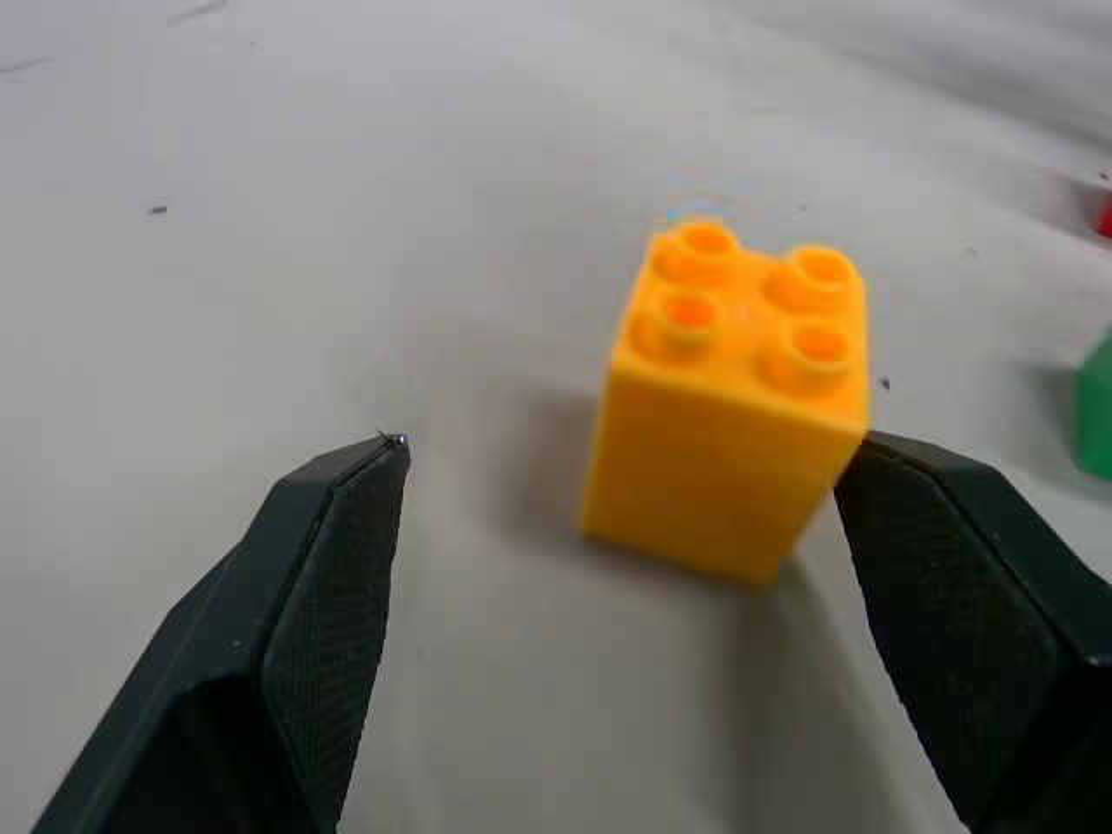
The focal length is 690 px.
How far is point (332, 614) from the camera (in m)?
0.068
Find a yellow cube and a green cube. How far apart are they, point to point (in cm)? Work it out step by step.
Yellow cube: pixel (735, 416), depth: about 7.9 cm
Green cube: pixel (1095, 381), depth: about 13.1 cm
Offset across the image: about 8.4 cm
Depth offset = 13.1 - 7.9 = 5.2 cm
Straight-line distance = sqrt(offset across the image^2 + depth offset^2) = sqrt(8.4^2 + 5.2^2) = 9.9 cm
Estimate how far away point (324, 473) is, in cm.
7.8
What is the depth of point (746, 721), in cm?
9.0
